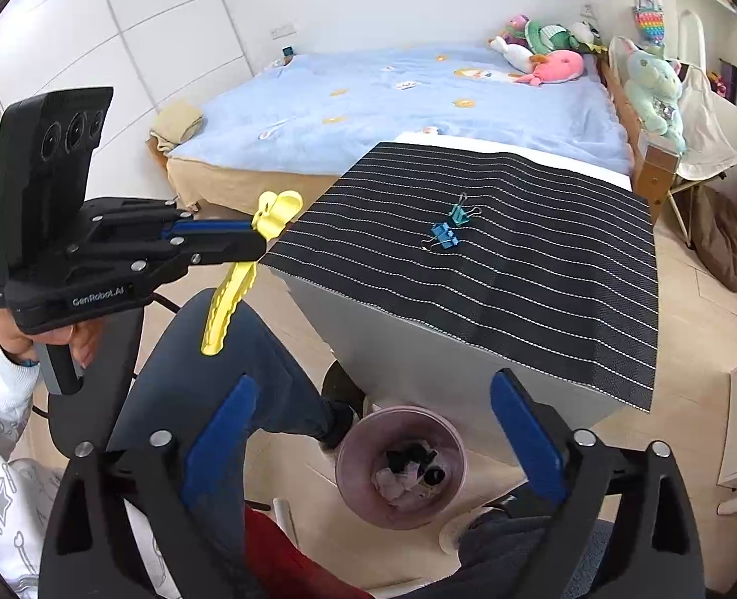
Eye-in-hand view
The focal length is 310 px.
So how far away from us is the point at <315, 265> in this picture?
A. 0.17 m
B. 0.33 m
-> B. 0.33 m
So which is further, the point at <235, 398> or the point at <407, 142>?
A. the point at <407, 142>
B. the point at <235, 398>
-> A. the point at <407, 142>
What's the distance to the point at <615, 298> from the camera position?
A. 0.89 m
B. 0.44 m
C. 0.22 m
-> C. 0.22 m
